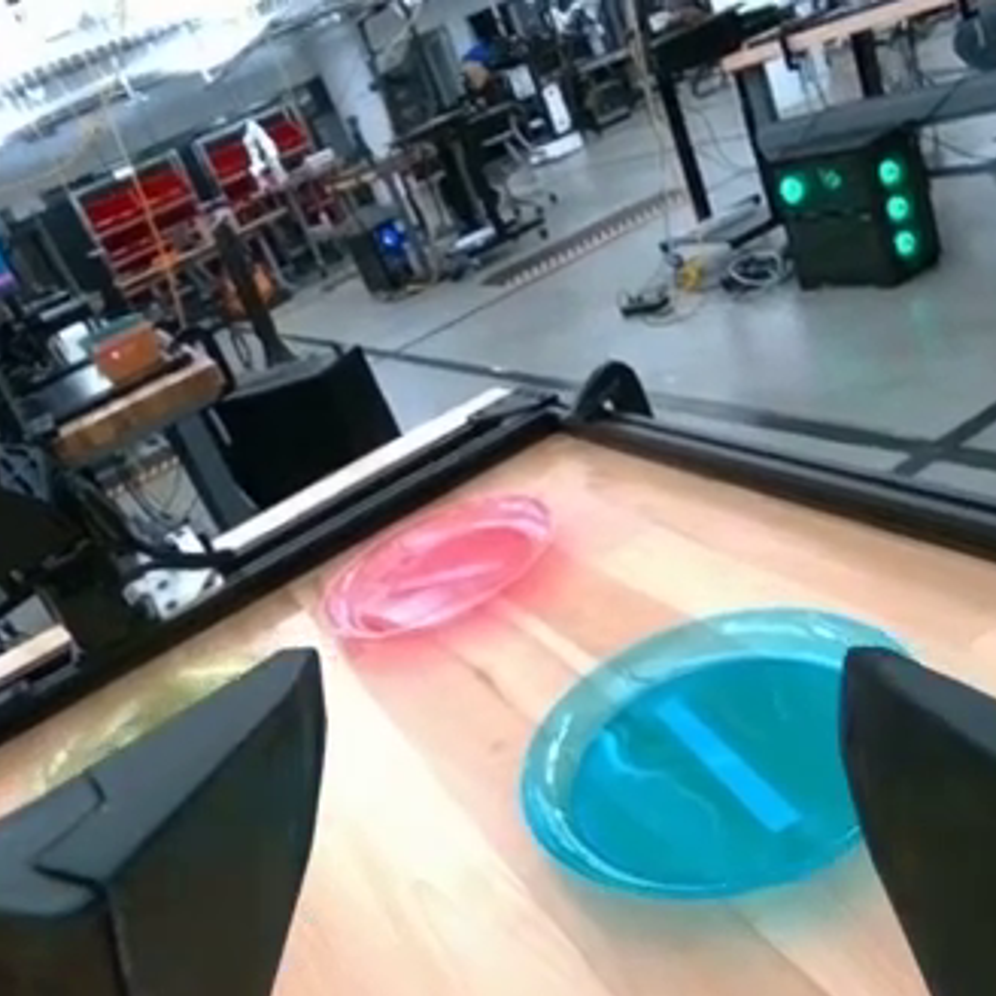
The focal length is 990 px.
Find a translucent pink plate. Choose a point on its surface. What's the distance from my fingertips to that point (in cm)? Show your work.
Where the fingertips would meet: pixel (575, 709), depth ~ 10.9 cm
Translucent pink plate: pixel (460, 557), depth ~ 63.2 cm
Forward = object depth - fingertip depth = 63.2 - 10.9 = 52.3 cm
Right of the fingertips ~ -2.4 cm
Down from the fingertips ~ -0.9 cm
Straight-line distance = sqrt(forward**2 + right**2 + down**2) = sqrt(52.3**2 + (-2.4)**2 + (-0.9)**2) = 52.4 cm
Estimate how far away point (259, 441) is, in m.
2.65
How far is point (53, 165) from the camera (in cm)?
454.6
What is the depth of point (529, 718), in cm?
45.1
